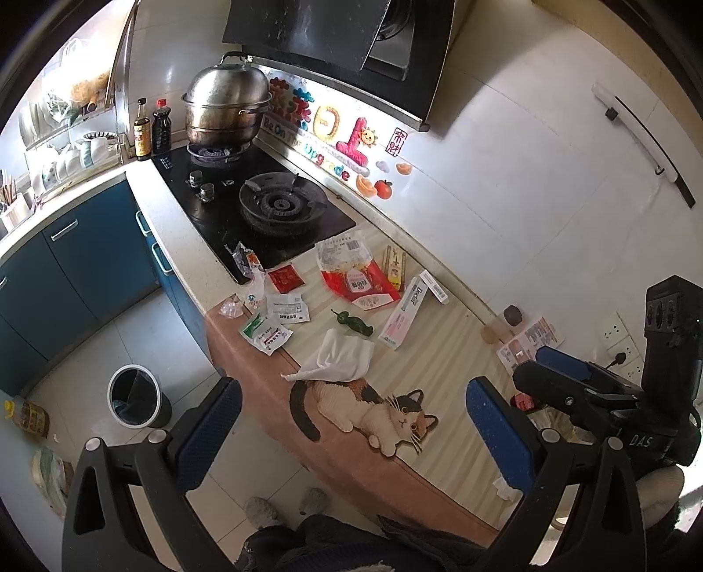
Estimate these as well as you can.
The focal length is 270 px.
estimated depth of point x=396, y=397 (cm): 52.4
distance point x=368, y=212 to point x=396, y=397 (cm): 56.0
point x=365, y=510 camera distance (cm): 47.3
